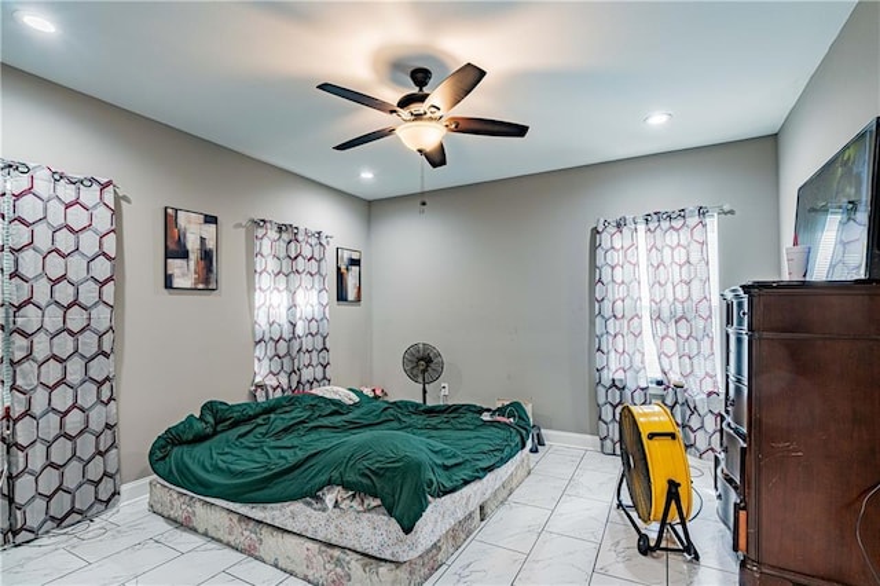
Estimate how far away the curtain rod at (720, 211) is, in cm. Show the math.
Endpoints: (704, 211), (736, 211)
Actual span ≈ 25.0 cm
Apparent span = 736 - 704 = 32 px
Focal length ≈ 440 px
Depth = focal length * actual span / apparent span = 440 * 25.0 / 32 = 343.8 cm
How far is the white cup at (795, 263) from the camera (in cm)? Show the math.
Endpoints: (797, 245), (797, 280)
Actual span ≈ 14.6 cm
Apparent span = 280 - 245 = 35 px
Depth = focal length * actual span / apparent span = 440 * 14.6 / 35 = 183.5 cm
